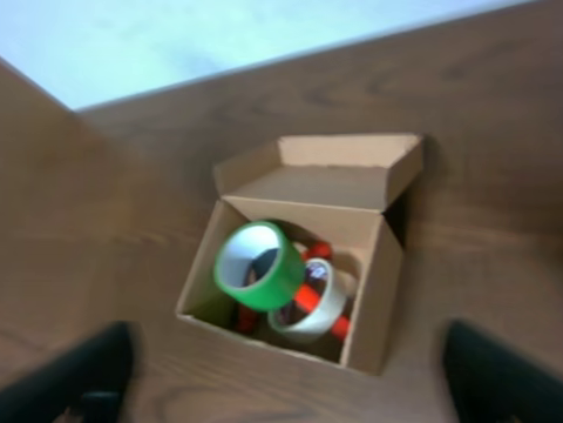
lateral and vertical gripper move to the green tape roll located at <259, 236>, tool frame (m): 0.031 left, then 0.129 down
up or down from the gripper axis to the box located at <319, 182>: down
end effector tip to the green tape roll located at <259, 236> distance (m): 0.324
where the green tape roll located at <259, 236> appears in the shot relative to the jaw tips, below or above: above
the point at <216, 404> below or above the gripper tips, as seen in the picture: below
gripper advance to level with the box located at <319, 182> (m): 0.337
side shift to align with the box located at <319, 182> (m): 0.036 right
